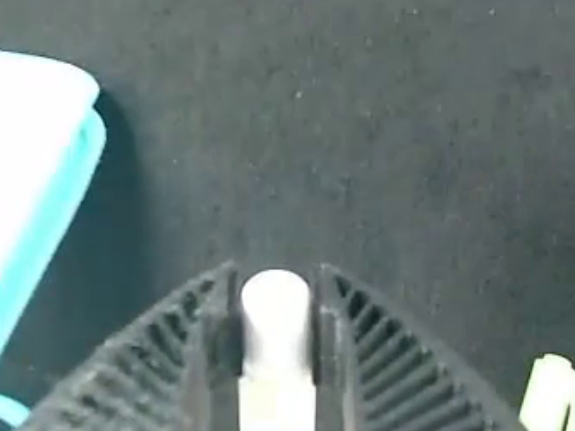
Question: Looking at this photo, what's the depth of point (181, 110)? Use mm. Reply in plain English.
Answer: The range from the camera to point (181, 110) is 262 millimetres.

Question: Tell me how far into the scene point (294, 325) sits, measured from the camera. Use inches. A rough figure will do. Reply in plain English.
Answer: Seen from the camera, point (294, 325) lies at a depth of 5 inches.

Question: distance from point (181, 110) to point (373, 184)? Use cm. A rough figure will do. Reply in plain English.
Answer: Point (181, 110) and point (373, 184) sit about 7 centimetres from each other.

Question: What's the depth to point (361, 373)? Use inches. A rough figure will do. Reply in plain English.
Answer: Measured from the camera, point (361, 373) is 4 inches away.

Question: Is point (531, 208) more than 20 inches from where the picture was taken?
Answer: No.

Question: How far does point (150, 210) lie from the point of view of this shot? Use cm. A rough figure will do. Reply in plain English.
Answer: Relative to the camera, point (150, 210) sits at a depth of 25 centimetres.

